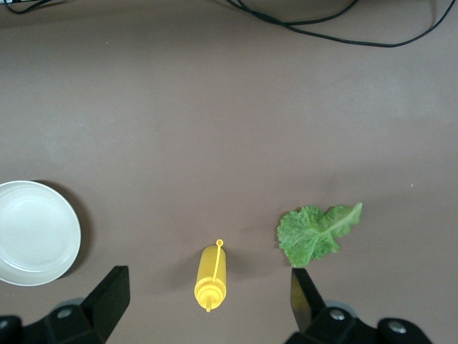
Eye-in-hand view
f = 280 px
Q: What would you say the width of the green lettuce leaf at x=314, y=231 is, in m? Just the number.
A: 0.105
Q: How far do you reckon the green lettuce leaf at x=314, y=231 is from the beige plate at x=32, y=233, in m? Just the number.
A: 0.539
Q: What's the physical length of the green lettuce leaf at x=314, y=231, in m? Just the number.
A: 0.171
Q: Which is more close to camera, the green lettuce leaf at x=314, y=231 or the yellow squeeze bottle at x=210, y=279?
A: yellow squeeze bottle
